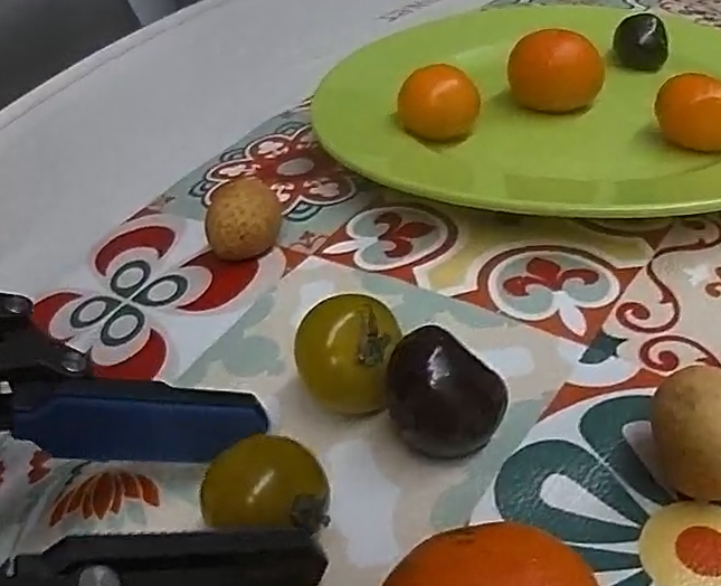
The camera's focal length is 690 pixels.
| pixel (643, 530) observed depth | 0.131 m |
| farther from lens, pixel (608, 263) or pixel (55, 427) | Pixel (608, 263) |
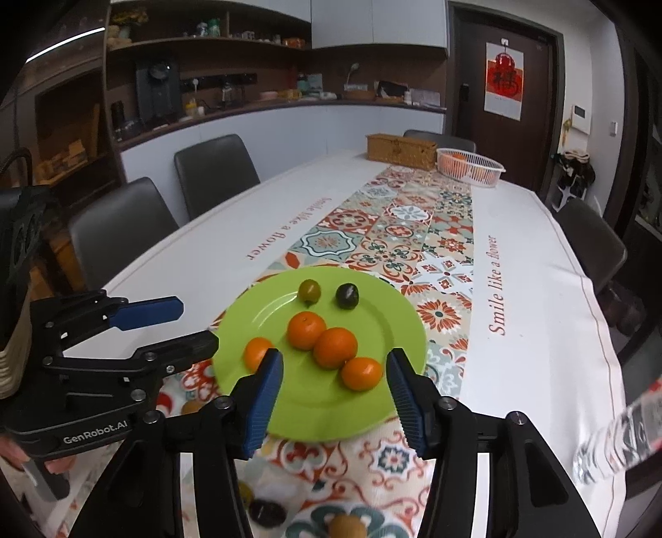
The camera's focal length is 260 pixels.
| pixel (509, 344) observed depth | 0.250 m |
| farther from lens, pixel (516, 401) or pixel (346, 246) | Pixel (346, 246) |
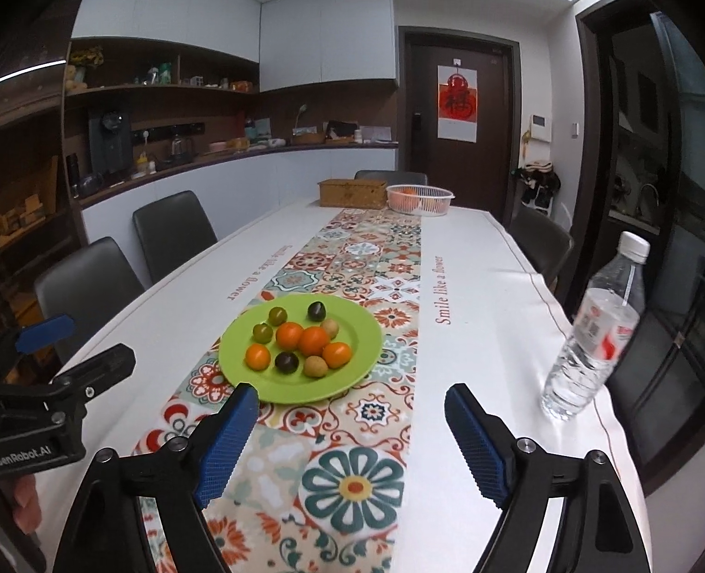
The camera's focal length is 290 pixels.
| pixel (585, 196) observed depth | 1.283 m |
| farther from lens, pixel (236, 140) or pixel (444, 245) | Pixel (236, 140) |
